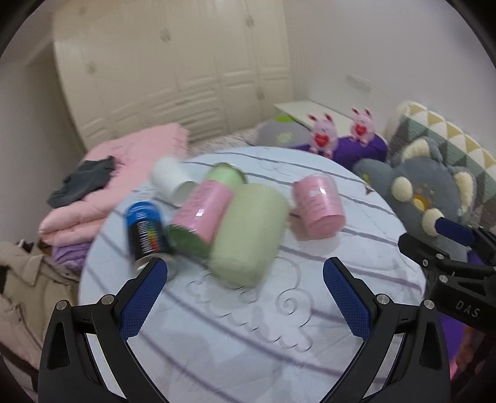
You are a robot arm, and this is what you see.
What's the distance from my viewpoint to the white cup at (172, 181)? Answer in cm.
30 centimetres.
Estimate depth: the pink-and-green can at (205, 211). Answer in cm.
24 centimetres.
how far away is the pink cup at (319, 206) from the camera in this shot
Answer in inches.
9 inches.
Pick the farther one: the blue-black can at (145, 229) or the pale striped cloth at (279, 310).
The blue-black can.
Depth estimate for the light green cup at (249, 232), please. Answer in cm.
20 centimetres.
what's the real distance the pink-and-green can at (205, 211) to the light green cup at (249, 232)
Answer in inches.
3 inches.
